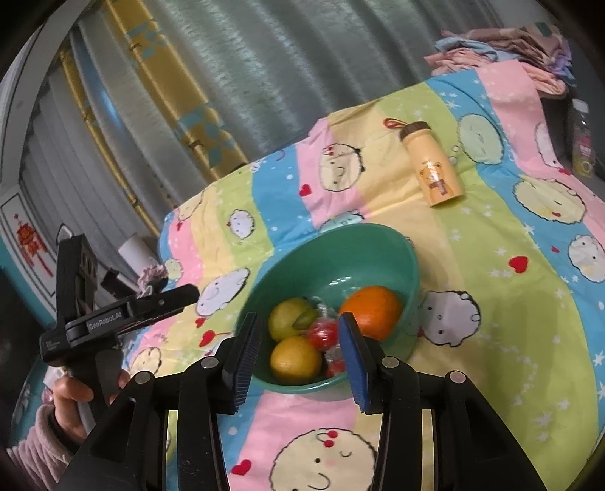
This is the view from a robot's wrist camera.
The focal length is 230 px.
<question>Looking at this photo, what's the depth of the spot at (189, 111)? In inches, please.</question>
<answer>30.6 inches.</answer>
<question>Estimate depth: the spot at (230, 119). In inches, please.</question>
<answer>31.7 inches.</answer>
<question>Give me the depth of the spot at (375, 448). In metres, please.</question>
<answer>0.137 metres.</answer>
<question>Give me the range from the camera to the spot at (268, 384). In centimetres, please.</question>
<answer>16.6 centimetres.</answer>
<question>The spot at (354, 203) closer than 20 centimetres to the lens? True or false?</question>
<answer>False.</answer>
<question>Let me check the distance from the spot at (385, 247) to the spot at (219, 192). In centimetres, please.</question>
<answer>48.4 centimetres.</answer>
